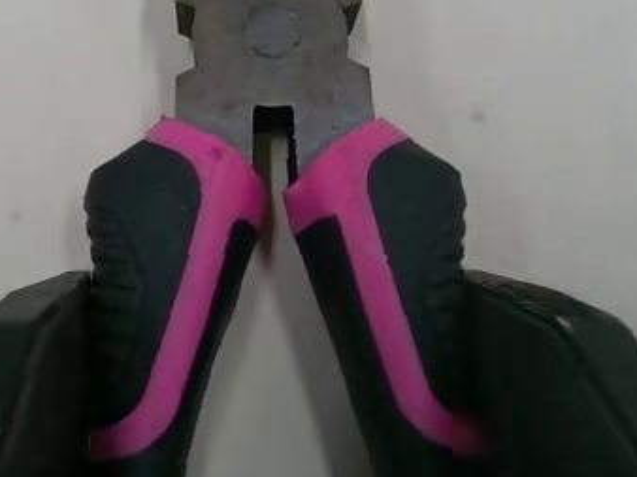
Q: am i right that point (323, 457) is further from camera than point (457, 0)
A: no
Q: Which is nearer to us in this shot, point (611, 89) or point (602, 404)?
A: point (602, 404)
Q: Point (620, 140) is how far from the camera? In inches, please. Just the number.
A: 4.8
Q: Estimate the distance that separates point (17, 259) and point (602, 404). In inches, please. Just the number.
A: 3.0
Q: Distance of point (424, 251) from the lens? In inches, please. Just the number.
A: 3.4
